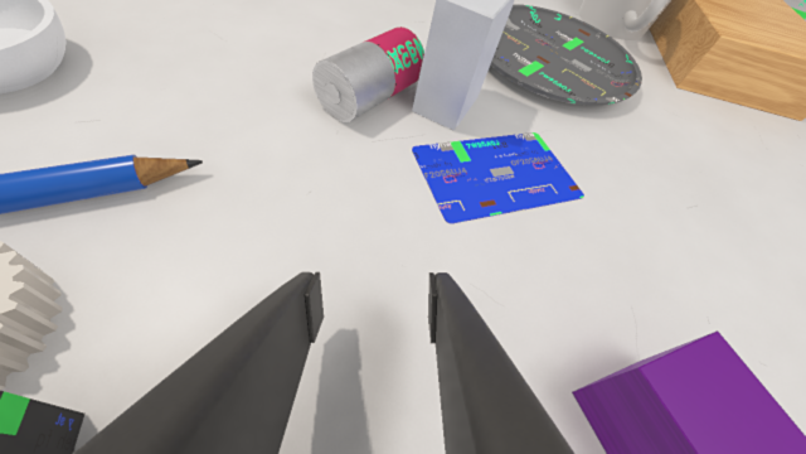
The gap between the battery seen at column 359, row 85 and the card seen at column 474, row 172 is 32 mm.
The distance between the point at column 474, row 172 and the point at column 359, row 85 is 75 mm.
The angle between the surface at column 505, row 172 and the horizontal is 0°.
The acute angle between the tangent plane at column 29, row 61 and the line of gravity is 10°.
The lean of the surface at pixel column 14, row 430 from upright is 0°.
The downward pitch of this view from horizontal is 54°.
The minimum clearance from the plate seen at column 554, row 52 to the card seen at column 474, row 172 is 32 mm.
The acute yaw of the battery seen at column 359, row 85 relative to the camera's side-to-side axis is 51°.
